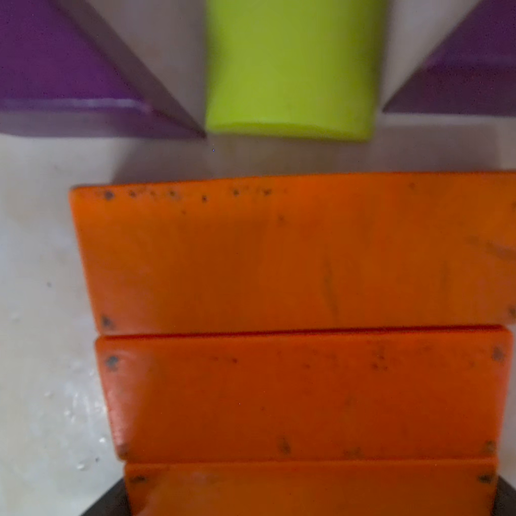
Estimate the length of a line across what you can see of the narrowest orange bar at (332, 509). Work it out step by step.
Real size: about 8.8 cm
Edges: (132, 512), (491, 507)
Size in pixels = sqrt((491 - 132)^2 + (512 - 507)^2) = 359 px
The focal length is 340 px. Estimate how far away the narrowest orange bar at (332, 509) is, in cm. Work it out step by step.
Depth = focal length * real size / size in pixels = 340 * 8.8 / 359 = 8.3 cm
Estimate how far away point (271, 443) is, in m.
0.078
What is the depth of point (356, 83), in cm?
6.3
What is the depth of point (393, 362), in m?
0.072
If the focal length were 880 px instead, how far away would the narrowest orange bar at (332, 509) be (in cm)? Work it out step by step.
Depth = focal length * real size / size in pixels = 880 * 8.8 / 359 = 21.6 cm
